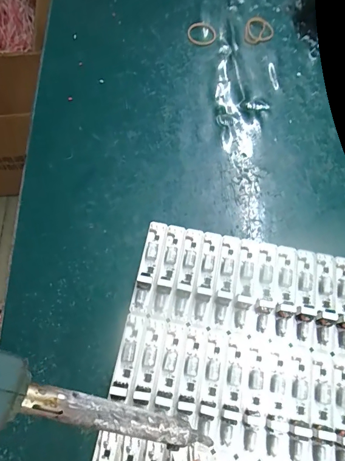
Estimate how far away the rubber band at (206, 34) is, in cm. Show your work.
Edges: (187, 34), (216, 34)
Real size ≈ 3.1 cm
Apparent size = 216 - 187 = 29 px
Focal length ≈ 350 px
Distance from the camera = focal length × real size / apparent size = 350 × 3.1 / 29 = 37.4 cm
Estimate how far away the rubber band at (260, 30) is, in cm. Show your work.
Edges: (244, 30), (273, 30)
Real size ≈ 3.1 cm
Apparent size = 273 - 244 = 29 px
Distance from the camera = focal length × real size / apparent size = 350 × 3.1 / 29 = 37.4 cm
